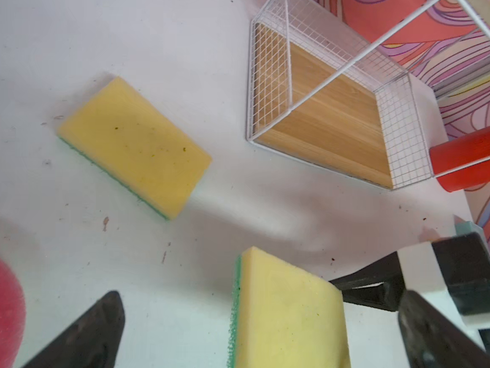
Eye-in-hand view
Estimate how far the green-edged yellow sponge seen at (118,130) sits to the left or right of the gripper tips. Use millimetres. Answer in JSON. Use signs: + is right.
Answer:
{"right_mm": -122}
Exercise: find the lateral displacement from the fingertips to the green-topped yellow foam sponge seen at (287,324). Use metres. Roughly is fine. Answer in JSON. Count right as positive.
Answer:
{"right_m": 0.02}
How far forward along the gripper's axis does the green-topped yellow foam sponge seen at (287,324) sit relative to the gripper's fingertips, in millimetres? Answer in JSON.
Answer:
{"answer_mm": 58}
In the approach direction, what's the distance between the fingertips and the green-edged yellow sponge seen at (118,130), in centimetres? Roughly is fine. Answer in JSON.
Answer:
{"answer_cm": 16}
